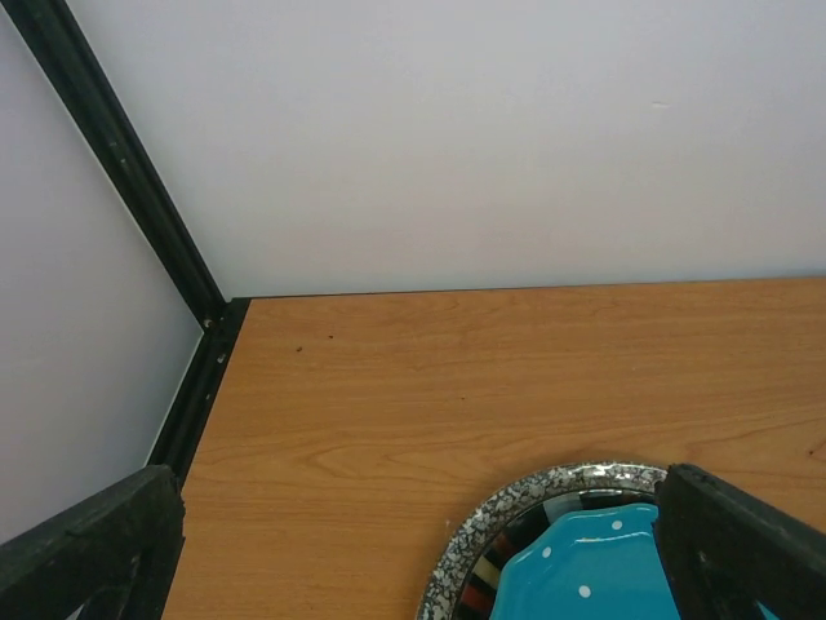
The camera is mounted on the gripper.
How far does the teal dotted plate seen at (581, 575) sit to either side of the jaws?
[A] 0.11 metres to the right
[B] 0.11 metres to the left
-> A
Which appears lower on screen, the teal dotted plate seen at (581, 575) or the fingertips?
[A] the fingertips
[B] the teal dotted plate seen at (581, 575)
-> B
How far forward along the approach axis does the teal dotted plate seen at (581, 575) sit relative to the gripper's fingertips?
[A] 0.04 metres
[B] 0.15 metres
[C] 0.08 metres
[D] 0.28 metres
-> B
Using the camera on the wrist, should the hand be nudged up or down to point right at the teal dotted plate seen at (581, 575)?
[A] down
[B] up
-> A
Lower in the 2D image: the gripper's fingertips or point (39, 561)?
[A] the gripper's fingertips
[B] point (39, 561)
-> B
